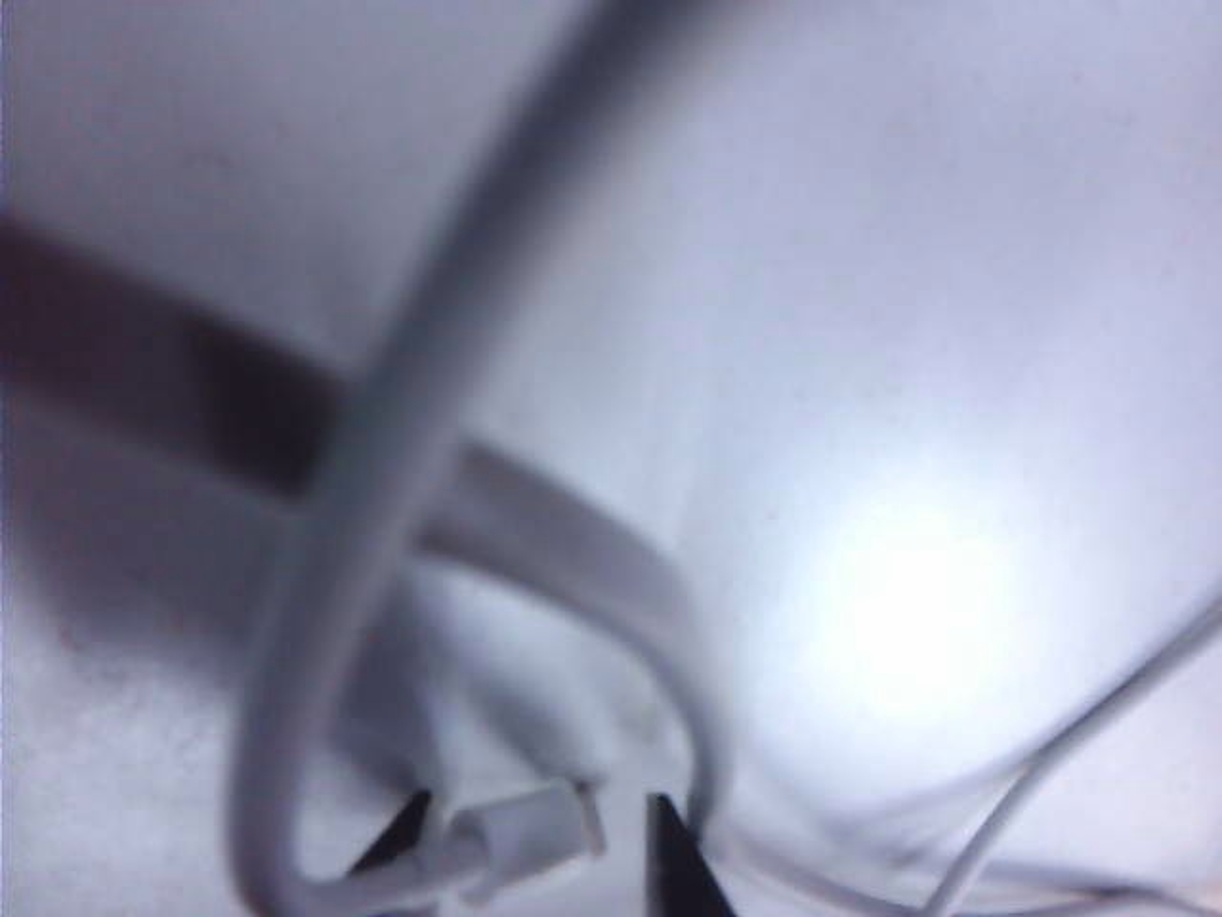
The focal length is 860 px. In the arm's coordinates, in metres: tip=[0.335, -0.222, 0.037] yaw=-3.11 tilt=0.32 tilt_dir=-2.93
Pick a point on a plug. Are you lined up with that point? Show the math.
Plug: pixel (526, 833)
Spot straight below the gripper: (523, 741)
Gap right in the picture ≈ -0.001 m
Gap up in the picture ≈ -0.010 m
Picture right, in the arm's axes = (cos(yaw), sin(yaw)) = (cos(-3.11), sin(-3.11)) = (-1.000, -0.032)
Picture up, in the arm's axes = (-sin(yaw), cos(yaw)) = (0.032, -1.000)
Move = gap right × picture right + gap up × picture up = -0.001 × (-1.000, -0.032) + (-0.010) × (0.032, -1.000) = (0.001, 0.010) m
Goal = tip + move = (0.335, -0.222) + (0.001, 0.010) = (0.336, -0.212) m
Distance to move = √(0.001² + 0.010²) = 0.010 m
Lined up (within 0.02 m)? 0.010 < 0.02, so yes
